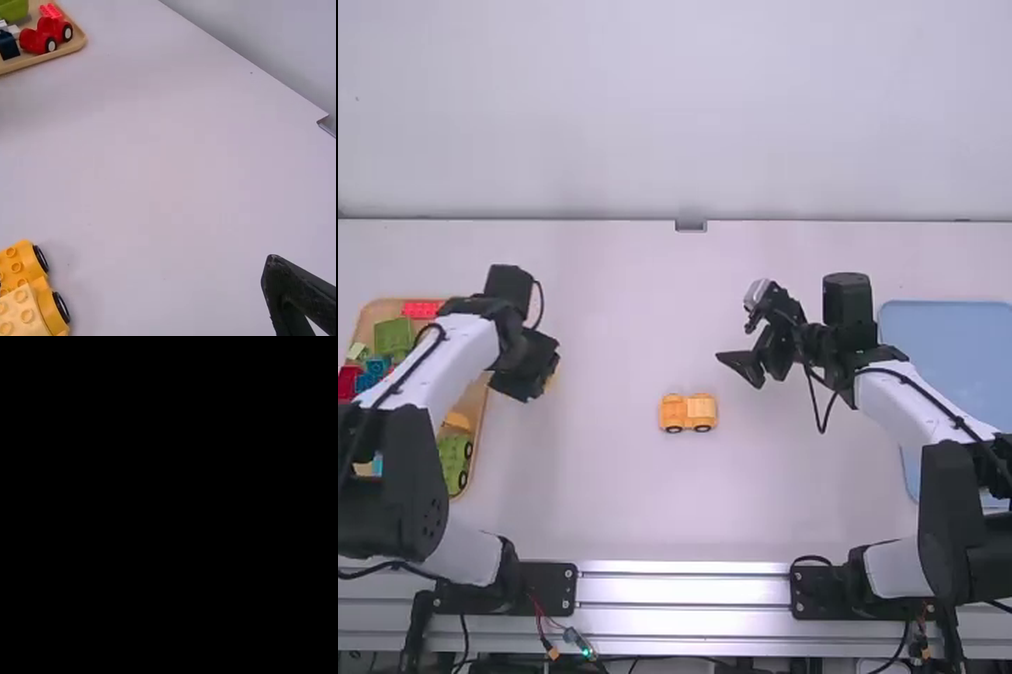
Query: For a student exercise: find the displacement, in the gripper frame, from the fingertips to the paler studded brick at [22, 311]. Answer in millimetres. No need to be exact. Number only. Use signs: + is right and up and forward.
Result: -77, -104, 63
